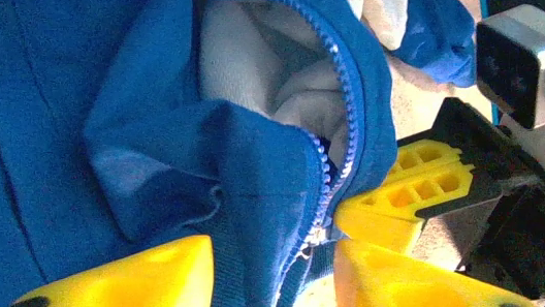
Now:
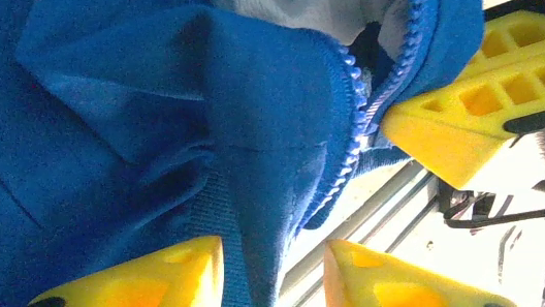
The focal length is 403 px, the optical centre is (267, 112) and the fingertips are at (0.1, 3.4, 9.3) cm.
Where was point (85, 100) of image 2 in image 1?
[115, 177]
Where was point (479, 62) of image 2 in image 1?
[398, 172]
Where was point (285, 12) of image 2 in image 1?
[272, 117]
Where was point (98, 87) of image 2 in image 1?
[131, 164]
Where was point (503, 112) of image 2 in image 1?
[414, 204]
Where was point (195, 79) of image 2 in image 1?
[210, 155]
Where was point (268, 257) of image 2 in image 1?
[263, 281]
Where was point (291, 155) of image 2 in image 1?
[281, 200]
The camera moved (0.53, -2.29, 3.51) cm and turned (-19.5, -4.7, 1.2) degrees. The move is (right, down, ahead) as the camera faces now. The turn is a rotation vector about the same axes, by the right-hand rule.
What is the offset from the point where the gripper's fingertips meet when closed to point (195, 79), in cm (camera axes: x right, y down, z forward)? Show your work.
In image 1: (210, 155)
Lens distortion: small
Without the rotation = (210, 155) rotated by (19.5, 4.7, -1.2) degrees = (242, 17)
Shift in y = 17 - 79 = -62 px
Pixels from centre = 17 - 112 = -95 px
Depth = (focal length * move down - pixels from centre * move ahead) / shift = (403 * (-2.29) - (-95) * 3.51) / (-62) = (-922.87 - (-333.45)) / (-62) = -589.42 / (-62) = 9.5 cm
Right of the camera = (x - centre x) * depth / focal length = (195 - 267) * 9.5 / 403 = -1.7 cm
Down from the camera = (y - centre y) * depth / focal length = (79 - 112) * 9.5 / 403 = -0.8 cm
From the fingertips = (right, down, depth) - fingertips = (-1.7, -0.8, 9.5) - (0.1, 3.4, 9.3) = (-1.8, -4.2, 0.2) cm
Between the fingers? no
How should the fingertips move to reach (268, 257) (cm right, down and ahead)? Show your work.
In image 1: (263, 281)
Lens distortion: small
Without the rotation = (263, 281) rotated by (19.5, 4.7, -1.2) degrees = (297, 135)
Shift in y = 135 - 257 = -122 px
Pixels from centre = 135 - 112 = 23 px
Depth = (focal length * move down - pixels from centre * move ahead) / shift = (403 * (-2.29) - 23 * 3.51) / (-122) = (-922.87 - 80.73) / (-122) = -1003.6 / (-122) = 8.2 cm
Right of the camera = (x - centre x) * depth / focal length = (268 - 267) * 8.2 / 403 = 0.0 cm
Down from the camera = (y - centre y) * depth / focal length = (257 - 112) * 8.2 / 403 = 3.0 cm
From the fingertips = (right, down, depth) - fingertips = (0.0, 3.0, 8.2) - (0.1, 3.4, 9.3) = (-0.1, -0.4, -1.1) cm
Between the fingers? yes
